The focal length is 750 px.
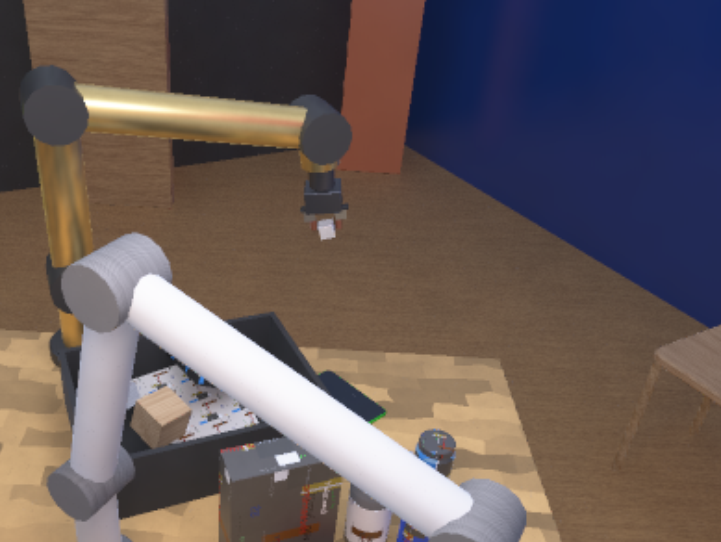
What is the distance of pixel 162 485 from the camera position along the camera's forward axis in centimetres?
110.4

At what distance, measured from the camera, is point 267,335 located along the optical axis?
1.432 meters

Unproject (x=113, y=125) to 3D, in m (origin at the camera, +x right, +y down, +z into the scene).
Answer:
(-0.403, -0.237, 1.213)

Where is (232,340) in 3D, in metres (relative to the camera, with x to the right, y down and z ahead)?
(-0.124, 0.067, 0.714)

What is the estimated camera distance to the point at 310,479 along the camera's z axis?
99.7 centimetres

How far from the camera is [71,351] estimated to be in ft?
4.106

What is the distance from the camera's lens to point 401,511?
699mm

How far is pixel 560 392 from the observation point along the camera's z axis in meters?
2.745

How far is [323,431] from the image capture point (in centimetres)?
69.7

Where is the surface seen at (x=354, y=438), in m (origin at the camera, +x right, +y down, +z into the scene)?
(-0.006, 0.158, 0.699)

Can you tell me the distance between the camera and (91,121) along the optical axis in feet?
3.919

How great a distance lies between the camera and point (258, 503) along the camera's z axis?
98.0 cm
